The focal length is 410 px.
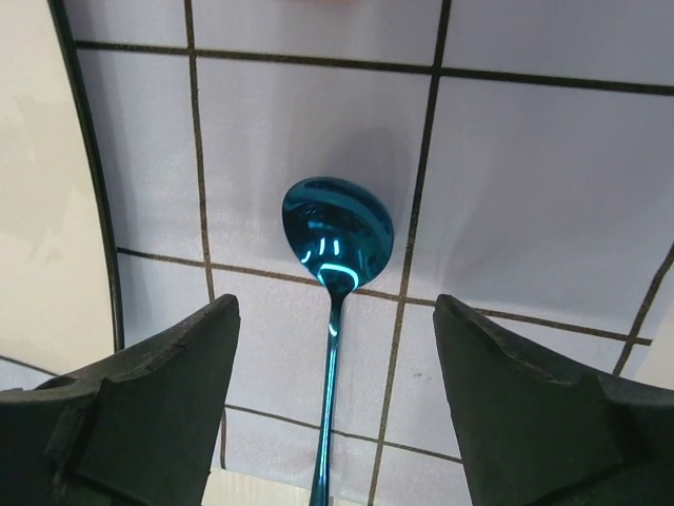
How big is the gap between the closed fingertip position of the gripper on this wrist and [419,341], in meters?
0.04

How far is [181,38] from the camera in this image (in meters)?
0.14

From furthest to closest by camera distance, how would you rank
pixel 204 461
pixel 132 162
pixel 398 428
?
pixel 398 428 > pixel 132 162 > pixel 204 461

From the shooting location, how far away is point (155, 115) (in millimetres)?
152

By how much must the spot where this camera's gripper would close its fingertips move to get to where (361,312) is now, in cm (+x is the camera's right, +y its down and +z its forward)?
(1.1, 0.8, 1.9)

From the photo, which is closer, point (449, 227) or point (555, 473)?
point (555, 473)

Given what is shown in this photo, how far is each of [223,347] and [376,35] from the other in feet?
0.35

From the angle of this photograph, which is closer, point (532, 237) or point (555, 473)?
point (555, 473)

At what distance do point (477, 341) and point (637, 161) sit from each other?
78 millimetres

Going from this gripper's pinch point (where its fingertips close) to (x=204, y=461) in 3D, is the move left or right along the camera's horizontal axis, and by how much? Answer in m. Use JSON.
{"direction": "left", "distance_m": 0.035}

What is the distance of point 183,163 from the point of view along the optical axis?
0.16 meters

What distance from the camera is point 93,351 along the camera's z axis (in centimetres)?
20.4

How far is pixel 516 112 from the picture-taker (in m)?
0.13

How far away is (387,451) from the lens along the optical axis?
0.20 metres

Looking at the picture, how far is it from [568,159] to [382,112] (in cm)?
6.0

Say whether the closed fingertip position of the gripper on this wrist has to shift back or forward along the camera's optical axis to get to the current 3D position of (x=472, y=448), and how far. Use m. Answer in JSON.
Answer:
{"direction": "back", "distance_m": 0.042}

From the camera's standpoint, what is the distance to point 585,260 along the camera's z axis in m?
0.14

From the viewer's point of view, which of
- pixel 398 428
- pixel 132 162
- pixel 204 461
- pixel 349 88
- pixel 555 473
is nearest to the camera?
pixel 555 473

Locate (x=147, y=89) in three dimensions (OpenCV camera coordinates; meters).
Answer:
(-0.070, -0.059, 0.148)

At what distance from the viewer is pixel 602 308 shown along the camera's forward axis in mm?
145

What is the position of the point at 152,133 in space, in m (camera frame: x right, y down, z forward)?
(-0.072, -0.045, 0.155)

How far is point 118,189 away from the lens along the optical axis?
16.9cm

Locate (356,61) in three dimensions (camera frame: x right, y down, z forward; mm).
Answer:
(5, -60, 129)

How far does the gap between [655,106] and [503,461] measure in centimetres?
10.7

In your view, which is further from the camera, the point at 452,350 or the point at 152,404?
the point at 452,350

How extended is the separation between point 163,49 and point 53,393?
0.12 meters

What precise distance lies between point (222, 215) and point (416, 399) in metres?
0.12
